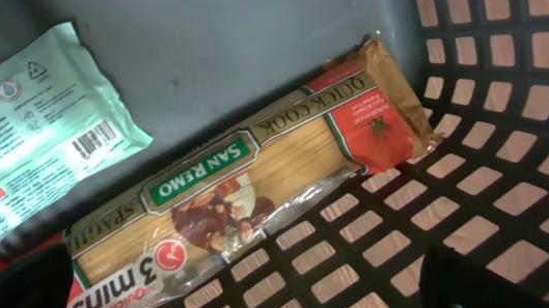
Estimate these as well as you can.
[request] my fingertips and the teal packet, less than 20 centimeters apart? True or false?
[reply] true
